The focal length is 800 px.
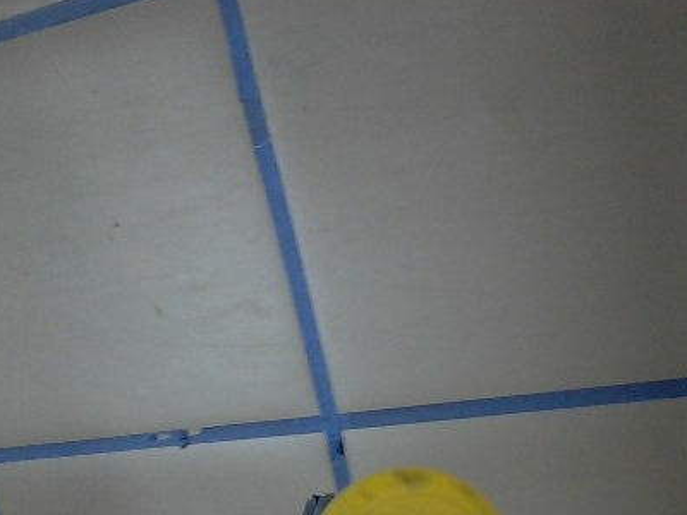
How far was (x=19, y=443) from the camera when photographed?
19.40 inches

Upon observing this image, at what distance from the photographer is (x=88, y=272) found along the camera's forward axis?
443 mm

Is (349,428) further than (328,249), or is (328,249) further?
(349,428)

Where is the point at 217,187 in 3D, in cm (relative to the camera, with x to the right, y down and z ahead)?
(-6.4, -3.5, 40.9)

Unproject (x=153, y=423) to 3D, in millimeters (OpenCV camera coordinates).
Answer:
(-111, 97, 463)

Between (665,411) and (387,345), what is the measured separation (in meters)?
0.14

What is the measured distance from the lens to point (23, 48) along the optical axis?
41.1cm

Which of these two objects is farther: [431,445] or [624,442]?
[431,445]

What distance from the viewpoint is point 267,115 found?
15.39 inches

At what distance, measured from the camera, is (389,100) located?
0.38 m

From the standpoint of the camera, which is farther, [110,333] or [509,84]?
[110,333]

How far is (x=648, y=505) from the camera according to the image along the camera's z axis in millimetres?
403

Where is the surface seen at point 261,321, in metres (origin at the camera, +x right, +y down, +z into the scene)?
(-0.044, 0.035, 0.426)

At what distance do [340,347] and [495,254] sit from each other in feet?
0.31

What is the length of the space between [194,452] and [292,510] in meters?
0.07

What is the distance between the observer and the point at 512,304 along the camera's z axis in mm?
390

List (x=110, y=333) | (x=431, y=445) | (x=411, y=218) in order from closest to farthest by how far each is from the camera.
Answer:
(x=411, y=218)
(x=431, y=445)
(x=110, y=333)

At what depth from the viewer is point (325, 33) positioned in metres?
0.37

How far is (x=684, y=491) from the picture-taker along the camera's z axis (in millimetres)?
396

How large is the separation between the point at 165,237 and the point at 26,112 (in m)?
0.10

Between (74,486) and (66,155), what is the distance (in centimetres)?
20.9

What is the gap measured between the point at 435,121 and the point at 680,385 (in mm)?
173

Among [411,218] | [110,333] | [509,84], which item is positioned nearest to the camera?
[509,84]
